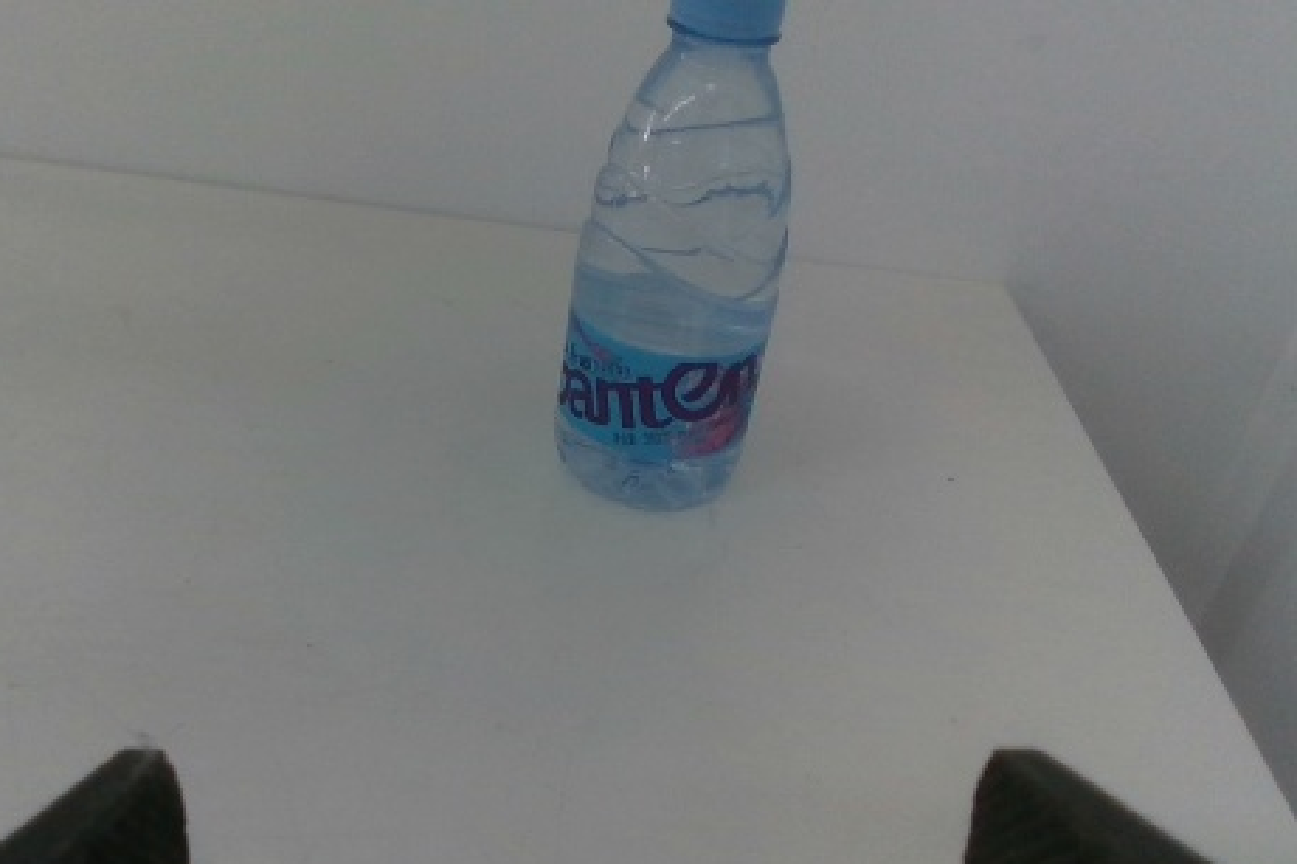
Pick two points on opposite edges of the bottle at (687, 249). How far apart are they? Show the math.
Real span ≈ 6.2 cm
Edges: (584, 231), (780, 266)
Span in pixels = √((780 - 584)² + (266 - 231)²) = 199 px
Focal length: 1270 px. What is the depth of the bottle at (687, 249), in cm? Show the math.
Distance from the camera = focal length × real span / span in pixels = 1270 × 6.2 / 199 = 39.6 cm
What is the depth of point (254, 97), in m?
0.60
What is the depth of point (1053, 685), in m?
0.38
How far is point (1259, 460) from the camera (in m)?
0.67
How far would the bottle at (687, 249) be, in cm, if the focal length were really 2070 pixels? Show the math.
Distance from the camera = focal length × real span / span in pixels = 2070 × 6.2 / 199 = 64.5 cm
